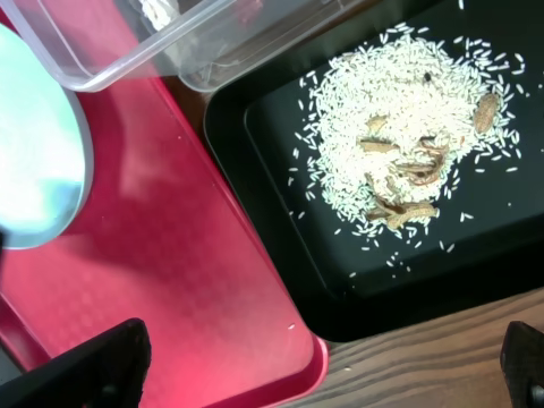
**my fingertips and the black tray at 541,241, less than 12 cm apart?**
no

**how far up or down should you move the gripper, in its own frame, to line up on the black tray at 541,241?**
5.4 cm down

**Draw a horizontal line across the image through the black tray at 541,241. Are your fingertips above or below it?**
below

